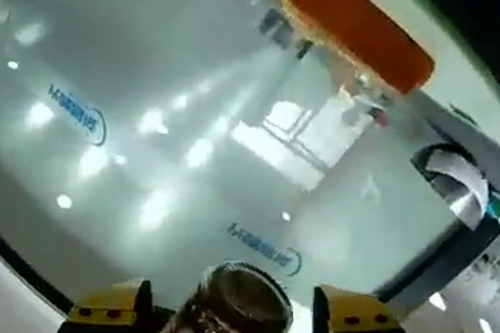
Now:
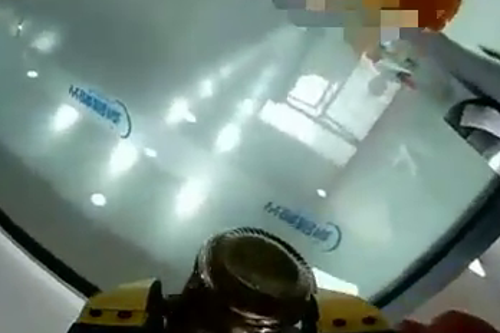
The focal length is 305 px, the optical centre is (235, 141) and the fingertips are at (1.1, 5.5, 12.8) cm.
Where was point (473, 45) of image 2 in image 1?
[444, 101]
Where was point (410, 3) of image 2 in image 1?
[389, 69]
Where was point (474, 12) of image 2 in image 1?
[446, 80]
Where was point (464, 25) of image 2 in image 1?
[436, 87]
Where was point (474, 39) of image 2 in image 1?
[445, 98]
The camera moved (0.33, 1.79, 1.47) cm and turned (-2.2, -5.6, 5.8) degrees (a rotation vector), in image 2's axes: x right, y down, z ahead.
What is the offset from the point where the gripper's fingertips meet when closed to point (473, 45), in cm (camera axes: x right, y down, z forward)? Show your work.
Same point in image 1: (444, 101)
Lens distortion: too large to triangulate
Depth ≈ 20.2 cm
Right of the camera ≈ 21.5 cm
Down from the camera ≈ -8.7 cm
From the fingertips = (right, down, depth) − fingertips = (21.5, -8.7, 20.2) − (1.1, 5.5, 12.8) = (20.4, -14.2, 7.4) cm
Between the fingers? no
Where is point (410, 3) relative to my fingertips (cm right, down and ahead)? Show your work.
Same point in image 1: (389, 69)
Lens distortion: too large to triangulate
Depth ≈ 13.7 cm
Right of the camera ≈ 9.8 cm
Down from the camera ≈ -7.7 cm
From the fingertips = (right, down, depth) − fingertips = (9.8, -7.7, 13.7) − (1.1, 5.5, 12.8) = (8.7, -13.2, 0.9) cm
Between the fingers? no
